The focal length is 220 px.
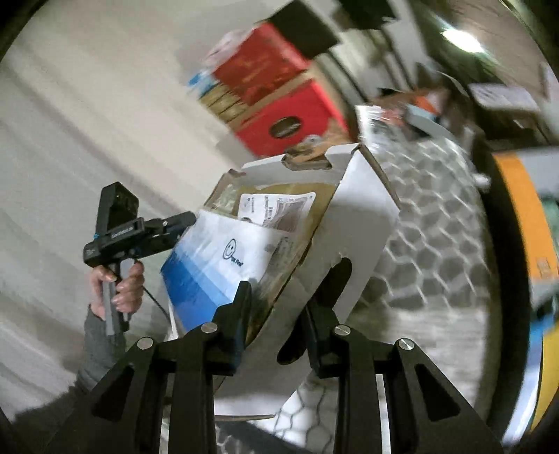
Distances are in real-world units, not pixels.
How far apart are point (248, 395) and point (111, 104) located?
30.98 inches

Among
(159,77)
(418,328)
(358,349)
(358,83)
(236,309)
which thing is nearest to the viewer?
(358,349)

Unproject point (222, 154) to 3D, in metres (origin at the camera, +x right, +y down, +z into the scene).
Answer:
(-0.193, -0.288, 0.749)

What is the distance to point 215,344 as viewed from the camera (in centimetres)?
7.3

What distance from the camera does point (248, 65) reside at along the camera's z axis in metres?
0.53

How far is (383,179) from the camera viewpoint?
0.398 ft

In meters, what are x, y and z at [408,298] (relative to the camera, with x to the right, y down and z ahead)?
(0.131, 0.065, 0.174)

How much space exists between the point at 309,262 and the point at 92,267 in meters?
0.28

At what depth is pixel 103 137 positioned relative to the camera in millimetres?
430

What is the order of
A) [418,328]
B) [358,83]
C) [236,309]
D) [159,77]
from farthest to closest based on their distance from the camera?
1. [358,83]
2. [159,77]
3. [418,328]
4. [236,309]

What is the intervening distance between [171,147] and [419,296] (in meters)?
0.70

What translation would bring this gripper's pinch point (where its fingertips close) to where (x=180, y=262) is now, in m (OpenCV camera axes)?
(-0.102, -0.004, 0.084)

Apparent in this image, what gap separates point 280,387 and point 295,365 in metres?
0.02

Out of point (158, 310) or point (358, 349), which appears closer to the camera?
point (358, 349)

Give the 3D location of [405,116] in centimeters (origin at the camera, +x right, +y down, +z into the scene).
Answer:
(38.5, -33.9, 47.9)

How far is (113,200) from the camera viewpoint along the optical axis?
0.740ft

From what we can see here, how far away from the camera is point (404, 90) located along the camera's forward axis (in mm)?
723

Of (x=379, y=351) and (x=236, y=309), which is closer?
(x=379, y=351)

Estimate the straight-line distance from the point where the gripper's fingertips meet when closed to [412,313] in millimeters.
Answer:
141

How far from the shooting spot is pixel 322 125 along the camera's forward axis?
594mm

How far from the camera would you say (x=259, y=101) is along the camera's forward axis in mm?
640

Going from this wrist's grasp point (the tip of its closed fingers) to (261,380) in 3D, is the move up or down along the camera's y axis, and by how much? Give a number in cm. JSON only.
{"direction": "down", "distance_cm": 4.8}

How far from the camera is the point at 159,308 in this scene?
2.105ft

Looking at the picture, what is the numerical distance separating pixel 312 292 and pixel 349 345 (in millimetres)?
41

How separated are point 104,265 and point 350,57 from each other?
3.646ft

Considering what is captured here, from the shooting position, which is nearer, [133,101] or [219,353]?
[219,353]

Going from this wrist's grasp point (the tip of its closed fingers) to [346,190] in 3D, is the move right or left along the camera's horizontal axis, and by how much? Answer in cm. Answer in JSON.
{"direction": "right", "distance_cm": 3.6}
